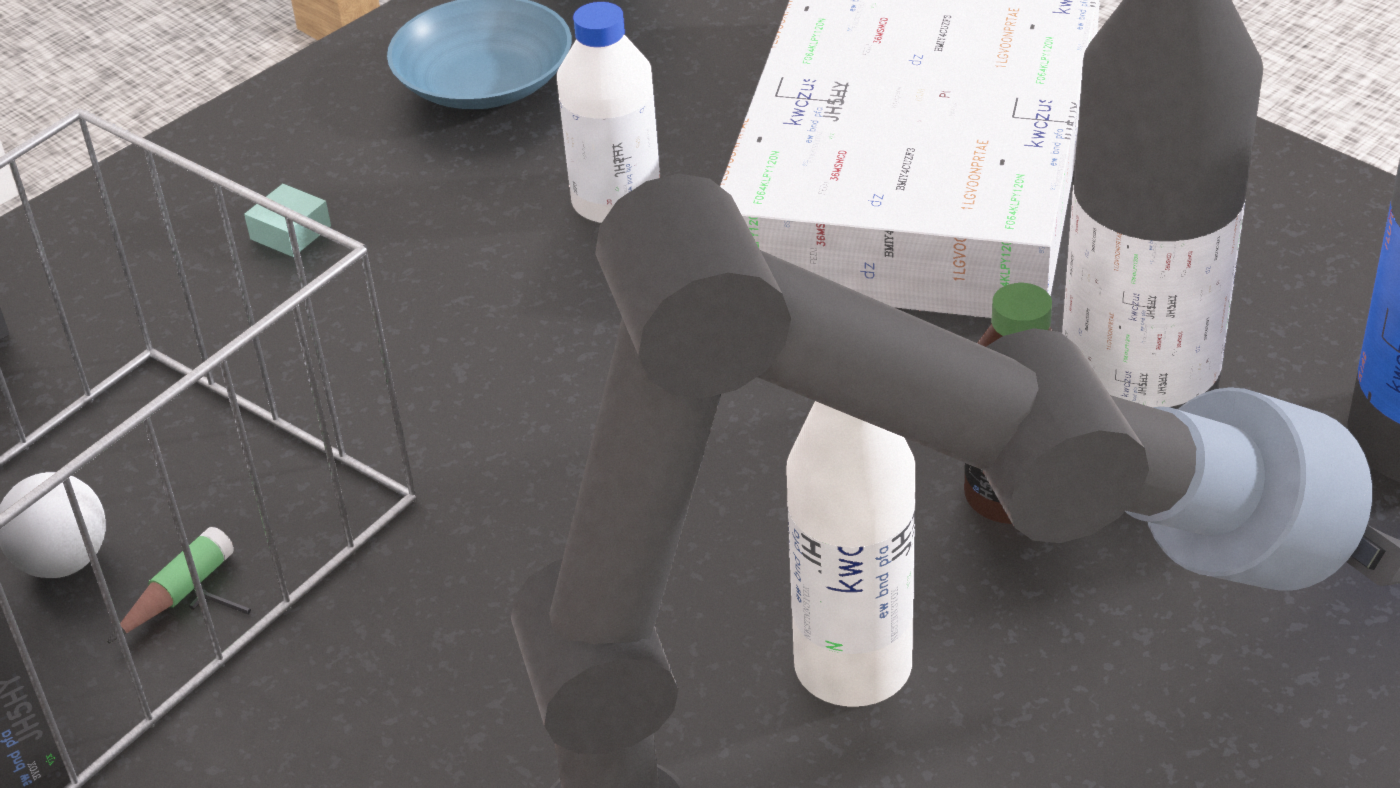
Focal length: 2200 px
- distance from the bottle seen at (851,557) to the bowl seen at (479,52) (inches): 25.6
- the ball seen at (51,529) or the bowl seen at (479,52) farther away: bowl
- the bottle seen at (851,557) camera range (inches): 40.3
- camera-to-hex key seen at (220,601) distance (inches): 46.0
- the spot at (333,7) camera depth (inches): 118.8
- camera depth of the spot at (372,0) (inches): 120.0
